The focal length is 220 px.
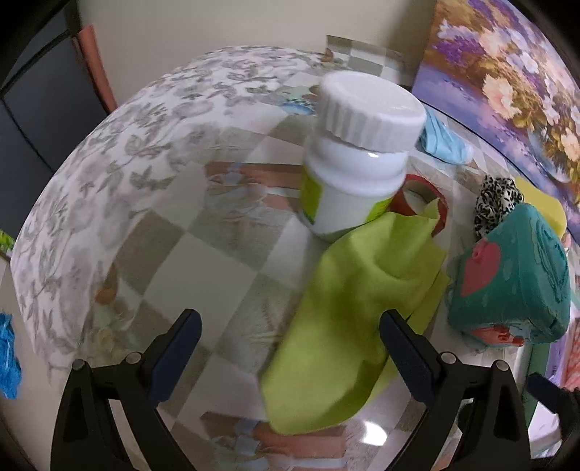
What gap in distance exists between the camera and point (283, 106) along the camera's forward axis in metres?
0.230

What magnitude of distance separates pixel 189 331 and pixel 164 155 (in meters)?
0.195

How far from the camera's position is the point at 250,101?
237 millimetres

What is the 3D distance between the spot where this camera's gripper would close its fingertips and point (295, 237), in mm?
51

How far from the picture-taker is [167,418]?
102 millimetres

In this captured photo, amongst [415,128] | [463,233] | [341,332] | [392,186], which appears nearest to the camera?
[415,128]

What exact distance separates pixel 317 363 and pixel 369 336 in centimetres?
3.4

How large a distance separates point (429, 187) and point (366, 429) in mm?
196

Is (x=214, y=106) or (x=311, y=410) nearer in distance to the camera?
(x=311, y=410)

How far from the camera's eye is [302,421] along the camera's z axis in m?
0.104

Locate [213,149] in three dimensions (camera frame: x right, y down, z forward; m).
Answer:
(-0.075, -0.099, 0.197)

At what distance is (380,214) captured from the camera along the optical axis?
122 millimetres

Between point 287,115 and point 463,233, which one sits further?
point 287,115

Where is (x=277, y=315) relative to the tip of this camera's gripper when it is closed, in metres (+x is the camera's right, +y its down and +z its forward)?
(-0.007, 0.007, 0.005)

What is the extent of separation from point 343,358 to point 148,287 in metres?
0.143

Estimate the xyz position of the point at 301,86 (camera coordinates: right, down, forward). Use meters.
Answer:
(0.018, -0.231, 0.255)

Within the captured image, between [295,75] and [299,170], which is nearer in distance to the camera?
[299,170]

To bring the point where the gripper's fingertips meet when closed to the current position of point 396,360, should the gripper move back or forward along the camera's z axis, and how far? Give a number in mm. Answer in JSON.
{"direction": "back", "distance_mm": 44}

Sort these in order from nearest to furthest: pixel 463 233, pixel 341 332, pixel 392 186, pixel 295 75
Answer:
pixel 392 186, pixel 341 332, pixel 463 233, pixel 295 75

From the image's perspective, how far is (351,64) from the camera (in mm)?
299

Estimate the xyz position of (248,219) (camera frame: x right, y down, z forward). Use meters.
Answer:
(-0.031, -0.022, 0.163)

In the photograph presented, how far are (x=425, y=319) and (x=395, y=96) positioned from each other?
133 millimetres

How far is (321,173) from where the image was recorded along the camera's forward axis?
0.337 ft

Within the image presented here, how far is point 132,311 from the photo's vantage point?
0.132 meters

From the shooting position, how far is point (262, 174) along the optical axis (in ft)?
0.598

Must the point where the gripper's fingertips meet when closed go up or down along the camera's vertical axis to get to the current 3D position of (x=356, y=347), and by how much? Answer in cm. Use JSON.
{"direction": "down", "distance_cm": 2.4}

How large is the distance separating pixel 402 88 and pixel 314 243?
4.55 inches
